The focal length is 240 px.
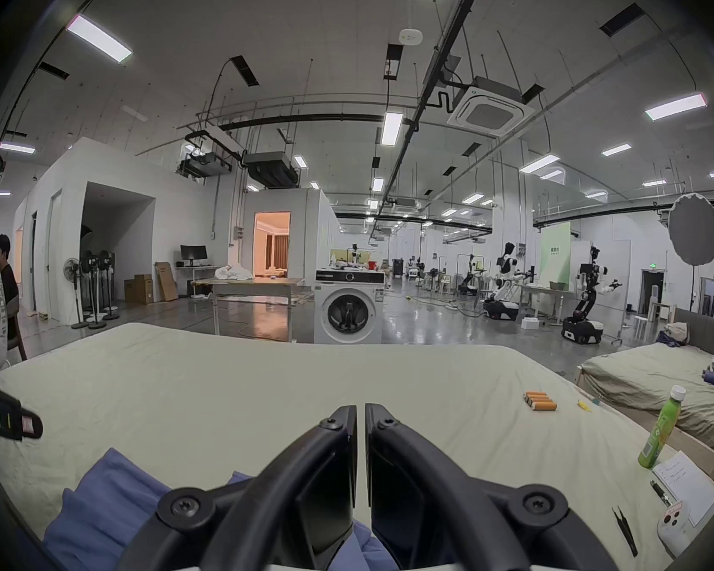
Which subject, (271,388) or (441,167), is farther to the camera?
(441,167)

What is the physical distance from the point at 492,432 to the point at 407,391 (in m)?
0.26

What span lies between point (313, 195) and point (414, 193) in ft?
12.87

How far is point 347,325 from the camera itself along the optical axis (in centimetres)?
220.5

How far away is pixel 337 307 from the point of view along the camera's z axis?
2.11 metres

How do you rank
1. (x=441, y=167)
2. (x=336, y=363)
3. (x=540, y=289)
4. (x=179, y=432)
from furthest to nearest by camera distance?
(x=441, y=167), (x=540, y=289), (x=336, y=363), (x=179, y=432)

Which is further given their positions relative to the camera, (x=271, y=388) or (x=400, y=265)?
(x=400, y=265)

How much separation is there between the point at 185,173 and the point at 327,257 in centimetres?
503.9

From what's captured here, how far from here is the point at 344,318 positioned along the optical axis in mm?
2212

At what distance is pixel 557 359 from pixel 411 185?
768.5 cm

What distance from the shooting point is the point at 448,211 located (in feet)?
25.20

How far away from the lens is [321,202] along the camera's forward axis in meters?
6.92

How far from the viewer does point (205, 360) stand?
2.302 feet

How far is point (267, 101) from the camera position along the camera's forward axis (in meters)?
4.78

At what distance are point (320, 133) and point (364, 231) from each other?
3.58 m

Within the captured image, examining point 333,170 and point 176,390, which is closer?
point 176,390

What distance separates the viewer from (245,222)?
667.1 cm

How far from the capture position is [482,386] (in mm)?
604

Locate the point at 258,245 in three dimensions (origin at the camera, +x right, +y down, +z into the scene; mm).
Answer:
(-3046, -1268, 7102)

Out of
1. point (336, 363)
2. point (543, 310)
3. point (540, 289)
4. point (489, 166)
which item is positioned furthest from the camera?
point (489, 166)

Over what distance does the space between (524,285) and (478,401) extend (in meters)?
4.69

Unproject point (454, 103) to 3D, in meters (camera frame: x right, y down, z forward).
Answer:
(1.407, -2.748, 2.800)

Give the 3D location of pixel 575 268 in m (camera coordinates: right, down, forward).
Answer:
(4.301, -0.417, 3.510)
